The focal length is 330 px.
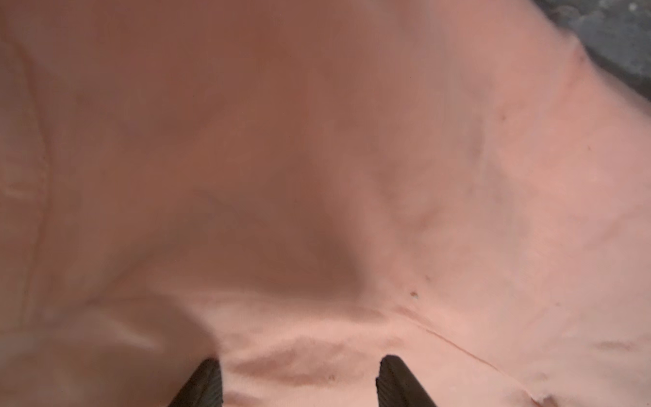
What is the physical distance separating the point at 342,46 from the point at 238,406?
0.336 ft

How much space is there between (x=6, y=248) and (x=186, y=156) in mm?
42

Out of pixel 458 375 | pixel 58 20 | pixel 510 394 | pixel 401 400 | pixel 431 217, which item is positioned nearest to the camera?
pixel 58 20

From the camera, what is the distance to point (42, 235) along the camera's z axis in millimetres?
67

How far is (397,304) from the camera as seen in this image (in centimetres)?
10.9

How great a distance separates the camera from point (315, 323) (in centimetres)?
10.2

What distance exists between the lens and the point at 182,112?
0.231 ft

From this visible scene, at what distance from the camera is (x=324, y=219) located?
0.091 m

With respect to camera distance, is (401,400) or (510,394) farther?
(510,394)

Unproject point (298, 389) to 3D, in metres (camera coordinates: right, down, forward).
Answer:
(-0.009, 0.057, 0.107)

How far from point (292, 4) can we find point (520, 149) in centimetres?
8.0

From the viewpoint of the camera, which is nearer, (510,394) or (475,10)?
(475,10)

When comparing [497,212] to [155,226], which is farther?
[497,212]

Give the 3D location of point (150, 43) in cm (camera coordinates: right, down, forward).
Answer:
(-3.6, -3.1, 6.4)

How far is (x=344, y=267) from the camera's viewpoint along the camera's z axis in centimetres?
9.8

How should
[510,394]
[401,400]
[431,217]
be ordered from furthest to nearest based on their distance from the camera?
1. [510,394]
2. [431,217]
3. [401,400]

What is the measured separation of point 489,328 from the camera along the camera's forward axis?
0.424 ft

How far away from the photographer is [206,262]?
8.4 cm

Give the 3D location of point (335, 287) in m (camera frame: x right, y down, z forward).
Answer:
(0.003, 0.023, 0.099)

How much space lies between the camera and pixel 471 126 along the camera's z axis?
0.098 meters

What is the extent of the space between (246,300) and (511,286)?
0.311 feet

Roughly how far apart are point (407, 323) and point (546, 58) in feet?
0.286

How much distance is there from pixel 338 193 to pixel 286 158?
1.7cm
